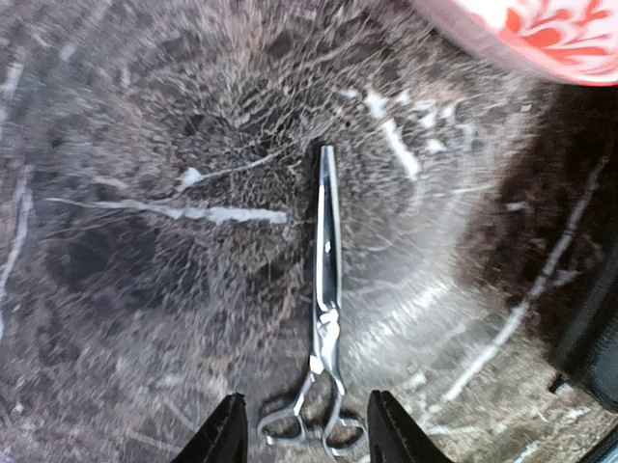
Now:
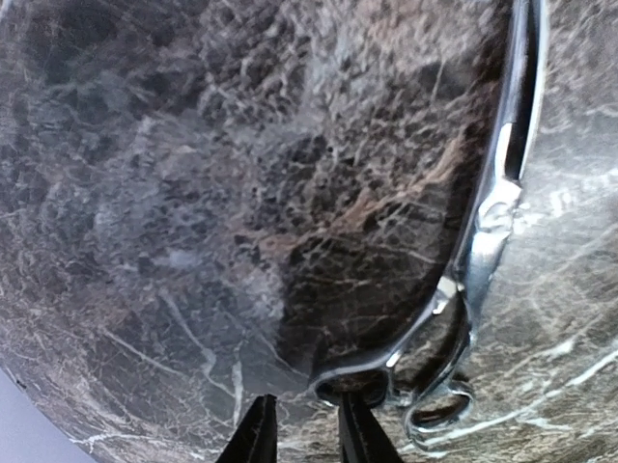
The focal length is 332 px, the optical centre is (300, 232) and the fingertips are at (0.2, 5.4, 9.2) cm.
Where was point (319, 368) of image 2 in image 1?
[260, 419]
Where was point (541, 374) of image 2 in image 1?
[413, 400]
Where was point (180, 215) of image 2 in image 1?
[166, 356]
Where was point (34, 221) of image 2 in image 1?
[71, 370]
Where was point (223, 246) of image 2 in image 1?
[192, 369]
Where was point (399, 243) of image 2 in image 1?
[278, 350]
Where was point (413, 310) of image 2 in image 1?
[301, 381]
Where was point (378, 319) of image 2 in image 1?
[283, 389]
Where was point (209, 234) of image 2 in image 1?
[184, 364]
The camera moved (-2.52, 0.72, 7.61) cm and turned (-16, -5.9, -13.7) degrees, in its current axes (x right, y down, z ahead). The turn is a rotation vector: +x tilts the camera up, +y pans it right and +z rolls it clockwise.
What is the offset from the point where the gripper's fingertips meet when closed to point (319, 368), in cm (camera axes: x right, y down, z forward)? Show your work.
In image 1: (260, 419)
Lens distortion: too large to triangulate
Depth by eye ≈ 9.7 cm
Right of the camera ≈ 0.6 cm
Down from the camera ≈ 4.2 cm
Offset = (right, down, depth) - fingertips = (0.6, 4.2, 9.7) - (0.2, 5.4, 9.2) = (0.4, -1.2, 0.5) cm
Would closing now pinch that exact spot? maybe
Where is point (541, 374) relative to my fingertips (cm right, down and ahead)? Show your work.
In image 1: (413, 400)
Lens distortion: too large to triangulate
Depth by eye ≈ 8.4 cm
Right of the camera ≈ 8.1 cm
Down from the camera ≈ 4.8 cm
Offset = (right, down, depth) - fingertips = (8.1, 4.8, 8.4) - (0.2, 5.4, 9.2) = (7.9, -0.6, -0.8) cm
Would closing now pinch that exact spot? no
